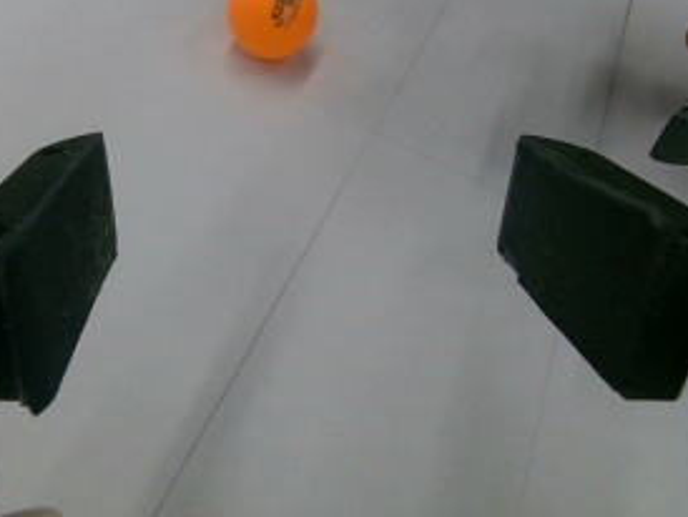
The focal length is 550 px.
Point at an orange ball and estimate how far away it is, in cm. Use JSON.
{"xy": [272, 13], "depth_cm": 22.4}
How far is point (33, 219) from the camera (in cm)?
7.6
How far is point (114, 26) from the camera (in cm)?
25.4
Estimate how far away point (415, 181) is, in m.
0.23
